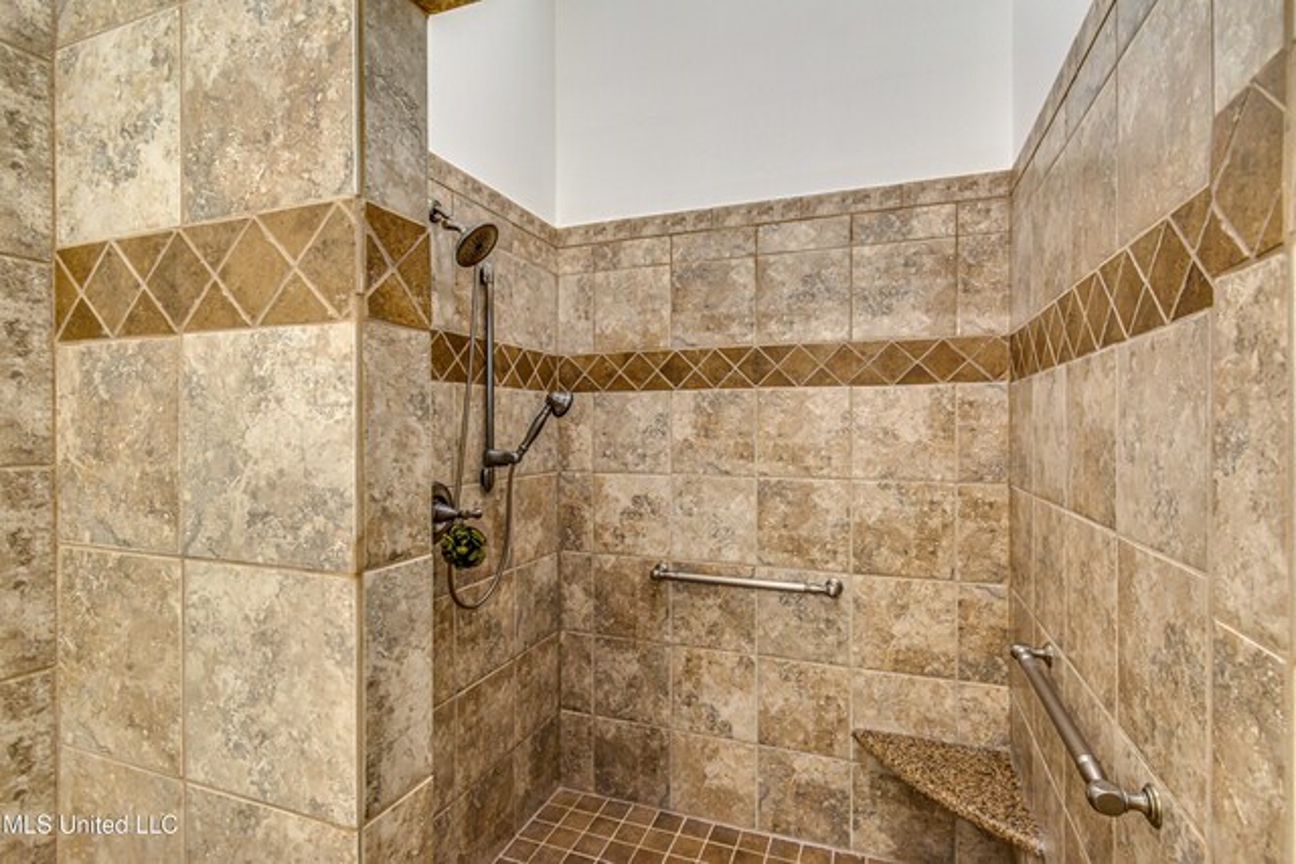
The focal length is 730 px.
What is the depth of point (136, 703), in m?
0.84
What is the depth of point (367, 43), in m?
0.72
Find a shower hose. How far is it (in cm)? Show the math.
Location: (458, 472)
Opposite edges: (474, 274), (482, 601)
Span in the image = √((482 − 474)² + (601 − 274)²) = 327 px
True span ≈ 71.6 cm
Distance = focal length × true span ÷ span in the image = 730 × 71.6 ÷ 327 = 159.8 cm
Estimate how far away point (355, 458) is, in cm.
71.8
